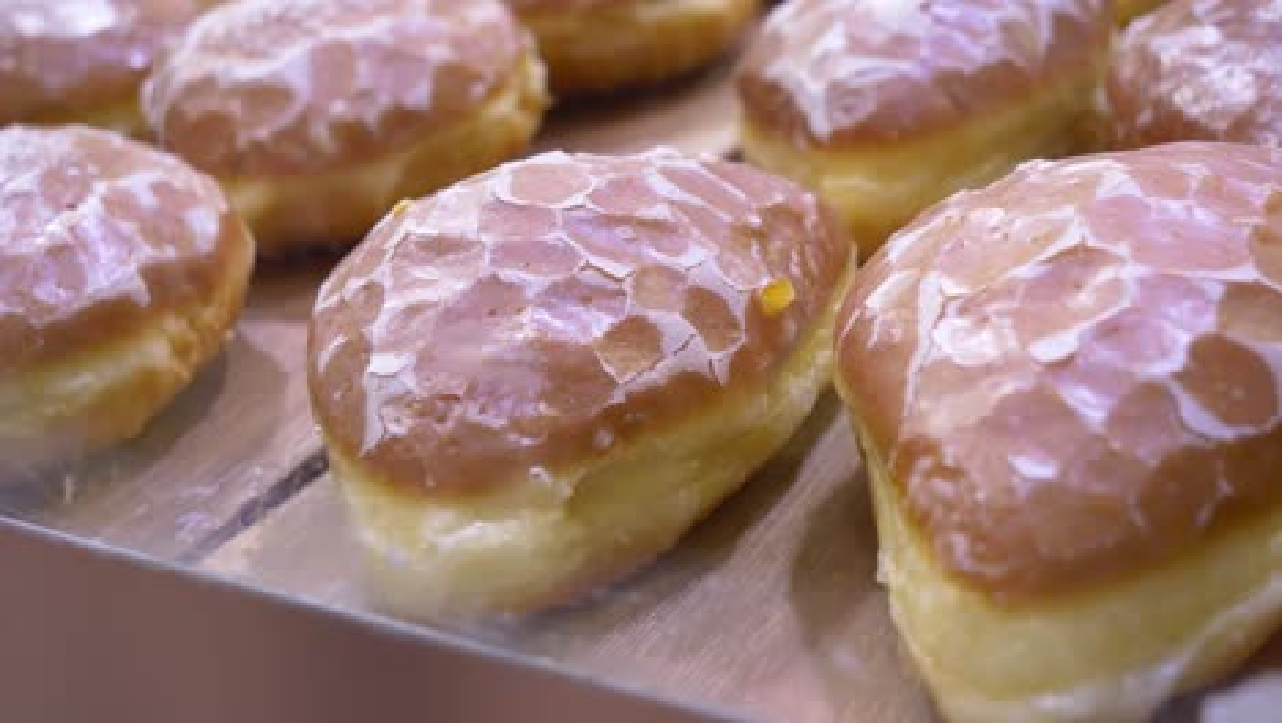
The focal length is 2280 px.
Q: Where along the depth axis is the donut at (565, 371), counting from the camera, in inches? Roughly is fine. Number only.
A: 14
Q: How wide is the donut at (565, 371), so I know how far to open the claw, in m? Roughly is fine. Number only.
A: 0.09
